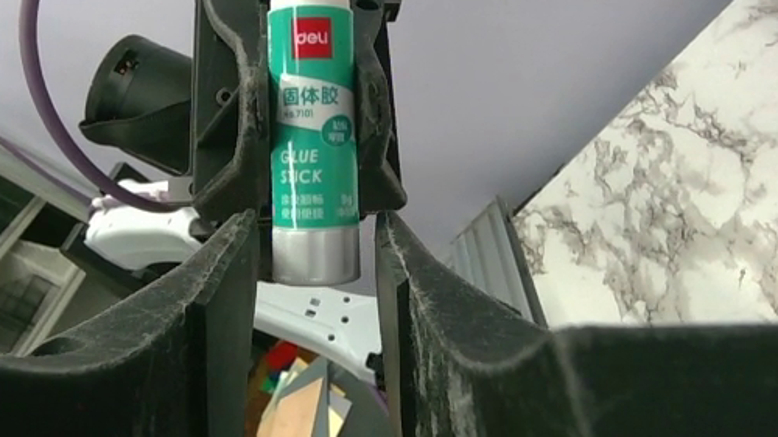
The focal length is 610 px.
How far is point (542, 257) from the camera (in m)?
0.641
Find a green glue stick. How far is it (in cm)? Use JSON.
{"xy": [311, 41], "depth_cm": 12.9}
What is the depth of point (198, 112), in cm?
20.2
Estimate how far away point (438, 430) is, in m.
0.064
